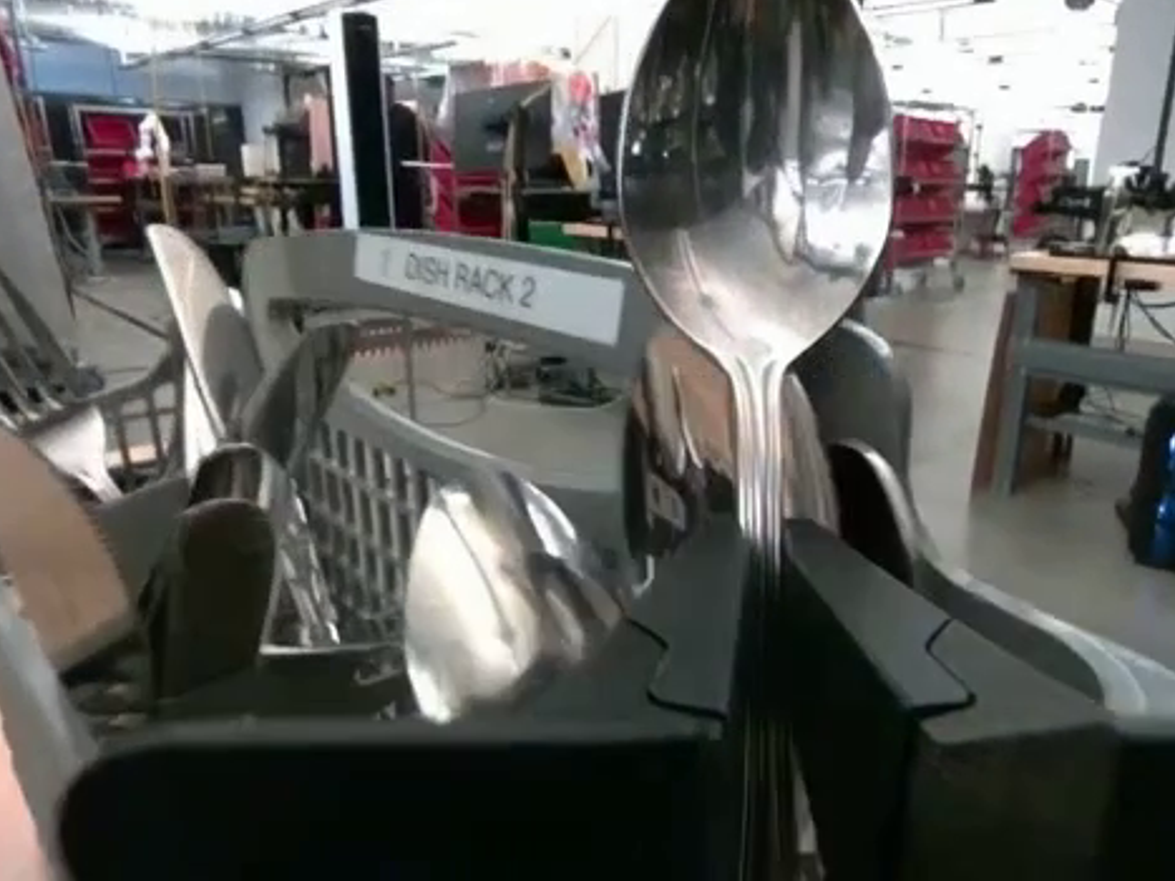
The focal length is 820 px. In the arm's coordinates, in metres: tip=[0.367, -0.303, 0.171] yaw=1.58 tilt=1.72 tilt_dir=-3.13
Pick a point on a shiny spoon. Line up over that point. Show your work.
Shiny spoon: at (756, 127)
Where the gripper would land: (749, 561)
Offset right in the image ≈ 0.000 m
Offset up in the image ≈ 0.012 m
Image right, in the arm's axes = (cos(yaw), sin(yaw)) = (cos(1.58), sin(1.58)) = (-0.009, 1.000)
Image up, in the arm's axes = (-sin(yaw), cos(yaw)) = (-1.000, -0.009)
Move = offset right · image right + offset up · image up = 0.000 · (-0.009, 1.000) + 0.012 · (-1.000, -0.009) = (-0.012, 0.000) m
Target = tip + move = (0.367, -0.303) + (-0.012, 0.000) = (0.355, -0.303) m
Distance to move = √((-0.012)² + 0.000²) = 0.012 m
Lined up before moving (within 0.02 m)? 0.012 < 0.02, so yes
